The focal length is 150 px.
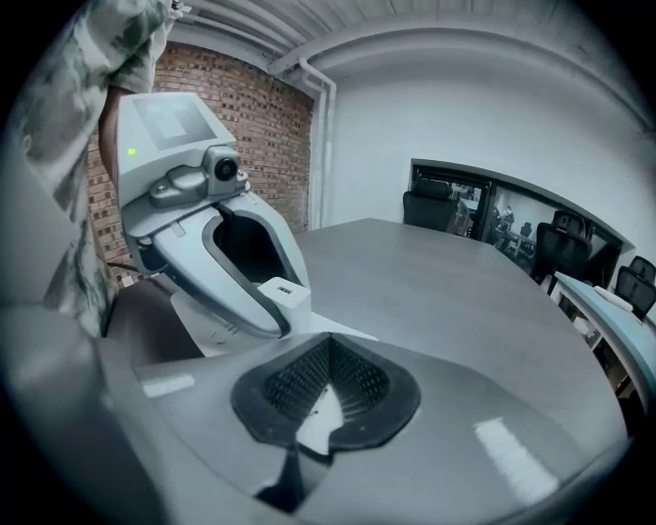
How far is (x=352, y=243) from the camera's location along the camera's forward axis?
0.444 meters

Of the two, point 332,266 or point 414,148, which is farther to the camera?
point 414,148

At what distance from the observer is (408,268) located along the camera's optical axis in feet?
1.021

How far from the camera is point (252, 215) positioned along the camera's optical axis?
0.125 metres

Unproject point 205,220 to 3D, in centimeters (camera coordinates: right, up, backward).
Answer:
(-8.4, 2.6, -8.6)

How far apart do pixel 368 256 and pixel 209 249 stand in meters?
0.320

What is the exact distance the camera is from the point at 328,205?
1.763 m

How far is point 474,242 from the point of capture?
24.12 inches

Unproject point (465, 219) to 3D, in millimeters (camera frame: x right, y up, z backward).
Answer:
(1492, 426, -1350)

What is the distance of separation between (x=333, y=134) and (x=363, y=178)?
67.4 centimetres

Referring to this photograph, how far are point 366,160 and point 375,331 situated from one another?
1754 mm

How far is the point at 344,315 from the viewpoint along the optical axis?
0.180 meters

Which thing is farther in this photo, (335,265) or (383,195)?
(383,195)

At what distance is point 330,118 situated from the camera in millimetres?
1338

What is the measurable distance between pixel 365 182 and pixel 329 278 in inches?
62.76

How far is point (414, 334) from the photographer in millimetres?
151

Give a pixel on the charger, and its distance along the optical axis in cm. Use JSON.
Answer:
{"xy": [287, 298], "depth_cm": 9.7}

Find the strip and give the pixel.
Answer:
[322, 420]

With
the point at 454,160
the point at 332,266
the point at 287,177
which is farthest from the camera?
the point at 287,177
